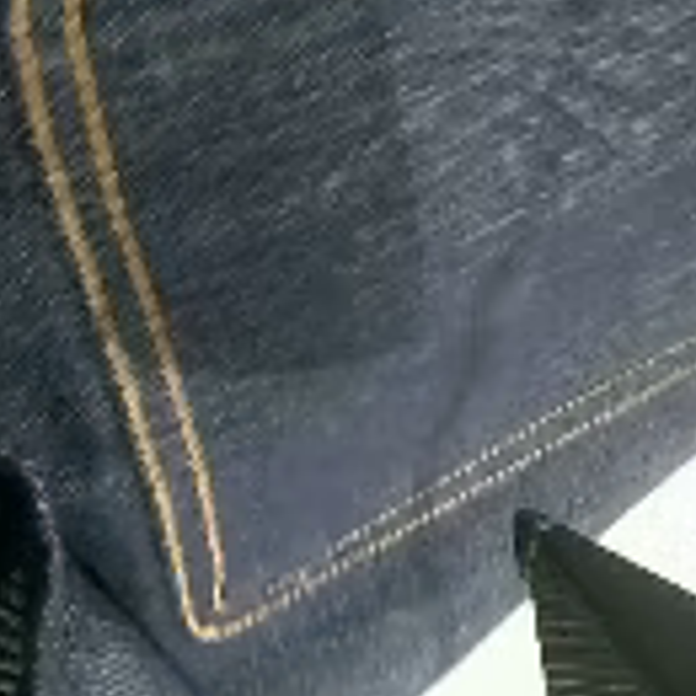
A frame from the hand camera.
Distance to the spot at pixel (645,222) exceeds distance to the spot at pixel (313,104) by how much? Measure in mm. Format: JSON

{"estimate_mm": 89}

Distance to the spot at pixel (543,195) exceeds distance to the spot at pixel (66,56) by how much? Measure in mm. Format: JSON

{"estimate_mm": 98}

How do the spot at pixel (452,184) and the spot at pixel (184,157) compare, which is closer to the camera? Format: JSON

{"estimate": "spot at pixel (184,157)"}

Along the viewing direction, how far away is the spot at pixel (152,2)? Measure in mm. Format: JSON

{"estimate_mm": 227}

